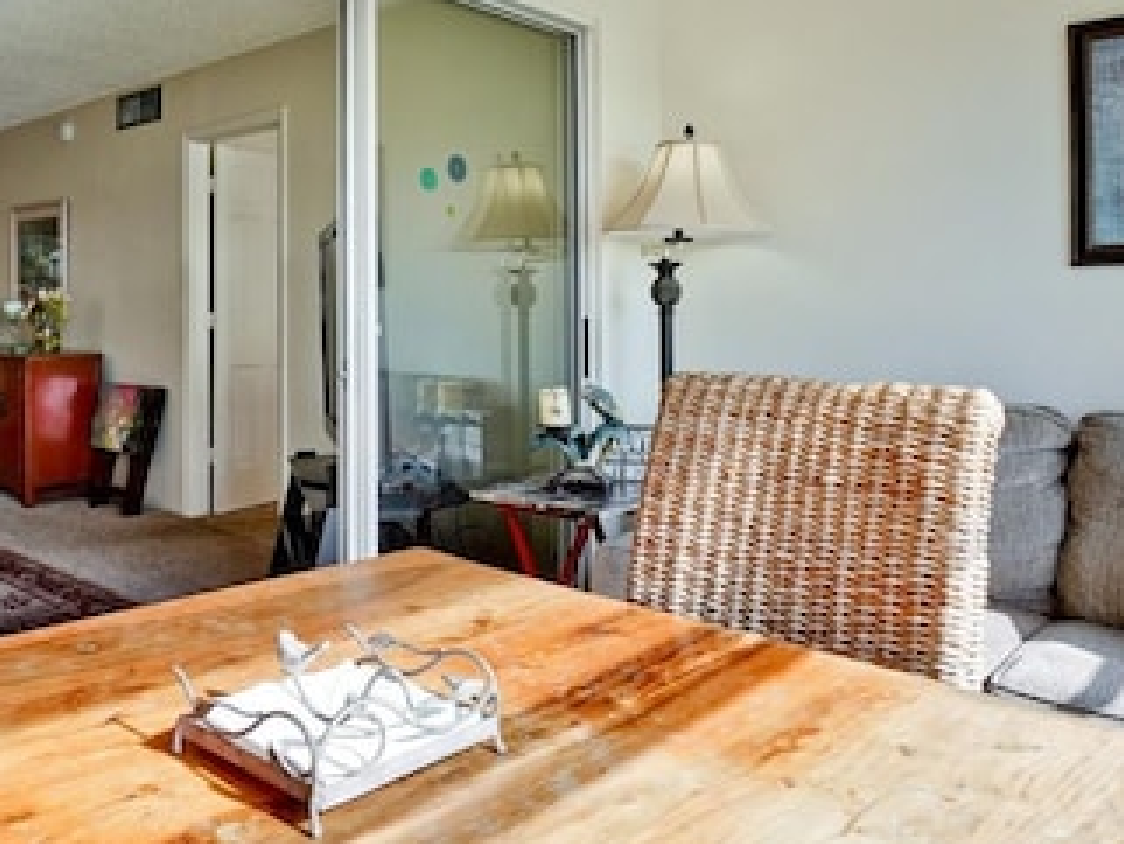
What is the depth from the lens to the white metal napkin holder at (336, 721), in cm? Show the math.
Edges: (177, 754), (462, 647)
Real size across the line of sight ≈ 25.7 cm
Size in pixels = √((462 - 177)² + (754 - 647)²) = 304 px
Focal length ≈ 1020 px
Depth = focal length · real size / size in pixels = 1020 · 25.7 / 304 = 86.2 cm
